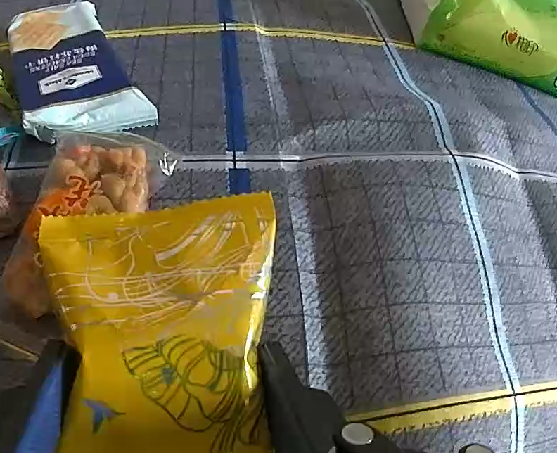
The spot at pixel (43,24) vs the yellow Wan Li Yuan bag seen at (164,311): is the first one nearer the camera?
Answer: No.
